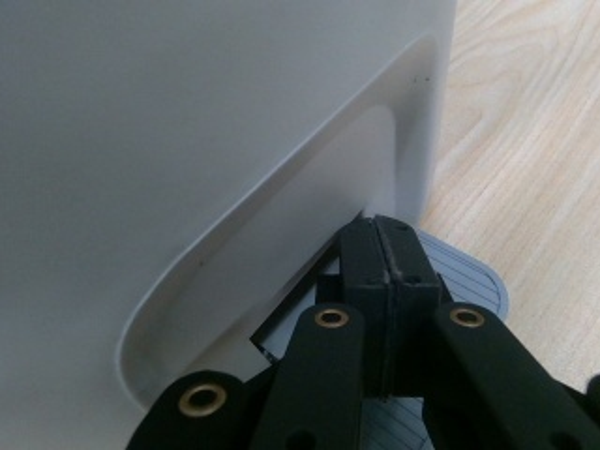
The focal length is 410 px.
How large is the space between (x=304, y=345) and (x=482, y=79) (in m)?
0.154

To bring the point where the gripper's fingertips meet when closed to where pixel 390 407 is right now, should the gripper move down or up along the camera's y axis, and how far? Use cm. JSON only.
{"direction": "down", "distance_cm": 3.0}

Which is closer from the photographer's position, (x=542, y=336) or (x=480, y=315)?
(x=480, y=315)

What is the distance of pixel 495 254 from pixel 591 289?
27 mm

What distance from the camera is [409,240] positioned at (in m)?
0.086

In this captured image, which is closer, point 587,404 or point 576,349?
point 587,404

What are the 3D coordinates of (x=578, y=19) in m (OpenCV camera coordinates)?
(0.130, -0.096, 0.178)

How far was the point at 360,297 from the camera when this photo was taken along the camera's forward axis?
0.241 ft

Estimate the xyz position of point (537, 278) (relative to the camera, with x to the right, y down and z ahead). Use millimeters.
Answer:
(69, 16, 112)

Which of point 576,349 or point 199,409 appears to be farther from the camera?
point 576,349

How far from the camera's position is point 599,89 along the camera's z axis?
150 millimetres

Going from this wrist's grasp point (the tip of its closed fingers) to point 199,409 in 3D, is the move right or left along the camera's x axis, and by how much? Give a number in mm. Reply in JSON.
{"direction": "left", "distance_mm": 34}

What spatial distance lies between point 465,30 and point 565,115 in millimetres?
73

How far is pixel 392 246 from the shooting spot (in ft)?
0.274

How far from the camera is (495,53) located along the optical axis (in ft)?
0.578

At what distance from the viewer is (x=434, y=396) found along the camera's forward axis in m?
0.069

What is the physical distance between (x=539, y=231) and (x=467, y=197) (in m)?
0.025

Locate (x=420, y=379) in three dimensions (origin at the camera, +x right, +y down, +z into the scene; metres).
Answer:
(0.023, 0.030, 0.076)

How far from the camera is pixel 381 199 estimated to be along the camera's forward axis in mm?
94

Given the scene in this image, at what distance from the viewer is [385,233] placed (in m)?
0.088

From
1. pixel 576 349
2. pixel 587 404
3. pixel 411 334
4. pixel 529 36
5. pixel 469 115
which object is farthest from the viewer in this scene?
pixel 529 36

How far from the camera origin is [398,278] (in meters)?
0.074

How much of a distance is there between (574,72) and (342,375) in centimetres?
17.2

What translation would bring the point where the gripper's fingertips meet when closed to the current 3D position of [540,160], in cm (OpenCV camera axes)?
(6.5, -3.0, 2.4)

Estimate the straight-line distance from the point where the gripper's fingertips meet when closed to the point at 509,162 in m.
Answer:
0.068

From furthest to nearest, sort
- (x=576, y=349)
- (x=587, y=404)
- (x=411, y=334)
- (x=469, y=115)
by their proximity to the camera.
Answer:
(x=469, y=115)
(x=576, y=349)
(x=411, y=334)
(x=587, y=404)
